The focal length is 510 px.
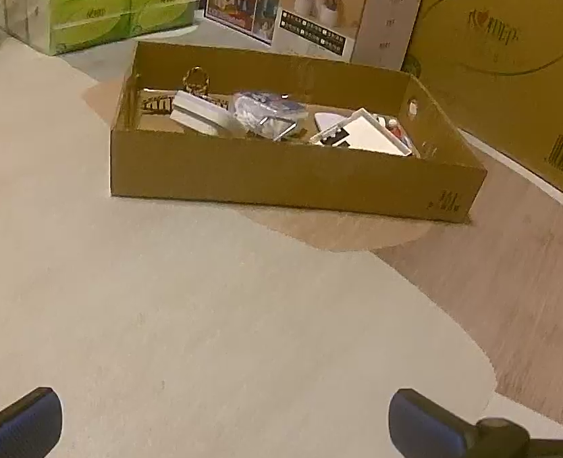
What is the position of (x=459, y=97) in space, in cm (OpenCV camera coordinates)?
(24.6, -18.1, 64.7)

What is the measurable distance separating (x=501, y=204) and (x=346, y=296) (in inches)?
10.58

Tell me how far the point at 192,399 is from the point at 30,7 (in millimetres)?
594

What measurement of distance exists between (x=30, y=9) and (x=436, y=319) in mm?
634

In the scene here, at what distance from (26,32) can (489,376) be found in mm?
706

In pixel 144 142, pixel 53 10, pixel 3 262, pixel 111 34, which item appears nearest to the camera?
pixel 3 262

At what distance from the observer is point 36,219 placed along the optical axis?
36.6cm

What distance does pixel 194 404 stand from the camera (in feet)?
0.911

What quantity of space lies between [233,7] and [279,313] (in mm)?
601

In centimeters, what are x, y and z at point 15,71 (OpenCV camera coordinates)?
(-33.3, -20.9, 56.1)

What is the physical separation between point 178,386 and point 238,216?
169mm

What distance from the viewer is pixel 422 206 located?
45.8cm

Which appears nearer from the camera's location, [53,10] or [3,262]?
[3,262]

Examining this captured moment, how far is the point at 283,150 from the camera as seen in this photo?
397mm

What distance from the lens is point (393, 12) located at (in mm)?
586

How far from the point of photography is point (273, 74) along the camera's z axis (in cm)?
57.3

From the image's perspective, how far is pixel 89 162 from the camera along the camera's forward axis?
0.435m

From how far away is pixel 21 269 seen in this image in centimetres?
32.4

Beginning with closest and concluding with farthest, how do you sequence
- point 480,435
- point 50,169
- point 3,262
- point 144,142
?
point 480,435 → point 3,262 → point 144,142 → point 50,169

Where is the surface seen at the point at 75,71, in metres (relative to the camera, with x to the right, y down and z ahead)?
(-0.254, -0.203, 0.576)

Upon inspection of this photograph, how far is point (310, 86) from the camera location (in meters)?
0.588

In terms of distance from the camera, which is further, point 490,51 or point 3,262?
point 490,51

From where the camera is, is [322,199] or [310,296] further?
[322,199]
